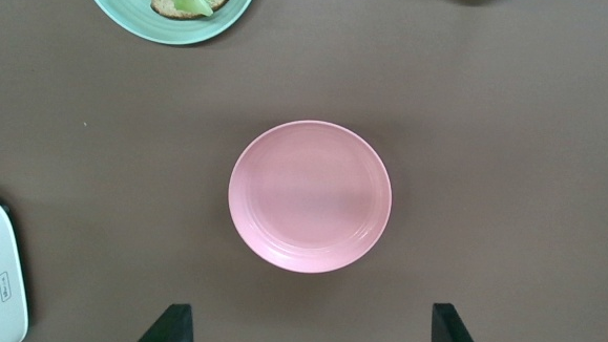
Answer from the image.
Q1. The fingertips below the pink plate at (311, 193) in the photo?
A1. yes

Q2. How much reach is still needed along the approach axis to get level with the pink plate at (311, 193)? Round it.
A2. about 36 cm

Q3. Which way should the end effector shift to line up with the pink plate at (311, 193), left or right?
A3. left

